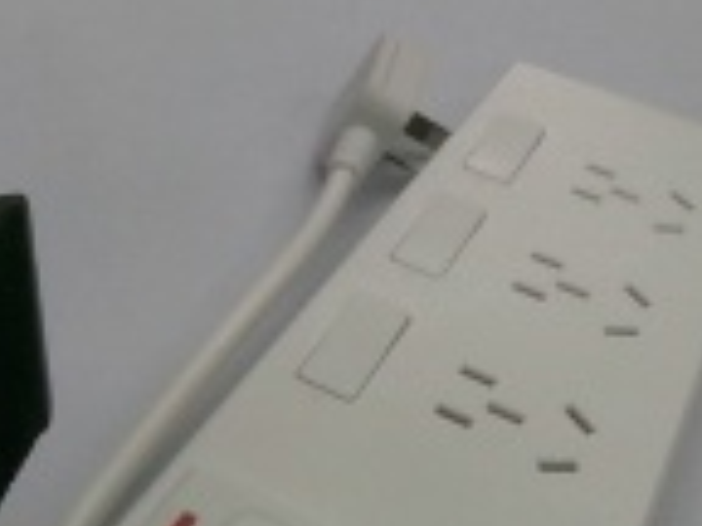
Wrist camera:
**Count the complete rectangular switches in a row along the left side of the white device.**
Three switches

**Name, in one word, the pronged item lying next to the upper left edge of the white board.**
Plug

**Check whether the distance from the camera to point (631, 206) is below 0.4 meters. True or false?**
True.

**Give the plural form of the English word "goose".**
Geese

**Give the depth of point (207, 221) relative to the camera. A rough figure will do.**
0.29 meters.

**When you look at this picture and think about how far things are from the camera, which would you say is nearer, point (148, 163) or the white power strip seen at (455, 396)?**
The white power strip seen at (455, 396).

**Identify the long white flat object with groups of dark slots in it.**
A power strip

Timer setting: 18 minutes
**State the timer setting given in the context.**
The timer is set to 18 minutes.

